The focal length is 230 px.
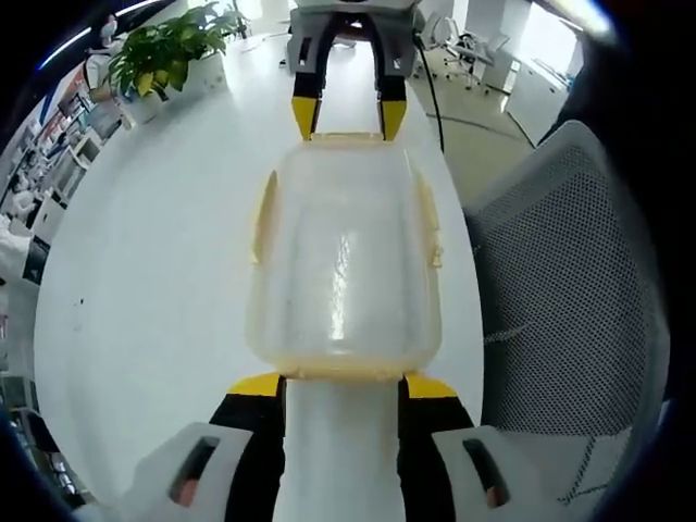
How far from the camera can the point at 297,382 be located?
17.2cm

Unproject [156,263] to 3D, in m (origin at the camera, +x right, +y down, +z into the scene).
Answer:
(-0.238, -0.006, 0.218)

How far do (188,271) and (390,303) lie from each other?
21.2 cm

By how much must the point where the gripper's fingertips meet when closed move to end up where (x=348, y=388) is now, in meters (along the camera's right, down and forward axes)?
(0.005, 0.047, 0.045)

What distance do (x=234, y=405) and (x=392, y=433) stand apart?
0.14 m

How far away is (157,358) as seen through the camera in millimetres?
176

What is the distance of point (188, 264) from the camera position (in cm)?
21.5

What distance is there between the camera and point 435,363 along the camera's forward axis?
0.571ft

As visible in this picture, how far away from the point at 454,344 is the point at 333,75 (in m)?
0.54

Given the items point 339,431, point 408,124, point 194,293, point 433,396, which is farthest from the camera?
point 408,124

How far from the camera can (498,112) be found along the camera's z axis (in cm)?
175.9

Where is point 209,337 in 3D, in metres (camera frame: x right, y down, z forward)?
(-0.130, 0.066, 0.186)

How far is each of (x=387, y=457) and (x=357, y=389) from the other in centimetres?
7.1

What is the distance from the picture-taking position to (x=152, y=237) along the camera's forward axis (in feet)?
0.76

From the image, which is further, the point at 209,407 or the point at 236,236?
the point at 236,236

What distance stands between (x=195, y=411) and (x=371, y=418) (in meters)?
0.17

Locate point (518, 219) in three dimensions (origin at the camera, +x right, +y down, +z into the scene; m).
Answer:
(0.170, -0.049, 0.176)

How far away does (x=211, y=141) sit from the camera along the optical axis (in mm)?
299

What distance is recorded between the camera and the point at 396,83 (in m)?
0.13

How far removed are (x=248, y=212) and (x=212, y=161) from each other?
140mm

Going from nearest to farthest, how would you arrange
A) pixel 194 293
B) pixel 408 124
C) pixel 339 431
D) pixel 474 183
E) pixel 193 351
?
1. pixel 339 431
2. pixel 193 351
3. pixel 194 293
4. pixel 408 124
5. pixel 474 183

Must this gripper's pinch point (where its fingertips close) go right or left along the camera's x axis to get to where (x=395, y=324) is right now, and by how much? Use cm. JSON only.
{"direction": "right", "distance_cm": 4.0}

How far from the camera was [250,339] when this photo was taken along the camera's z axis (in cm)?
18.4

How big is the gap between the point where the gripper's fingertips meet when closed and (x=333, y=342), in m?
0.03

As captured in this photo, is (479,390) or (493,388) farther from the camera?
(493,388)

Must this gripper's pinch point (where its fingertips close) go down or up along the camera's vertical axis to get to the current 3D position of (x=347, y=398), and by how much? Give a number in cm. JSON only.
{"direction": "down", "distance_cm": 5.5}

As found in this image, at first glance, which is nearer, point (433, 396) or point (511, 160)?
point (433, 396)
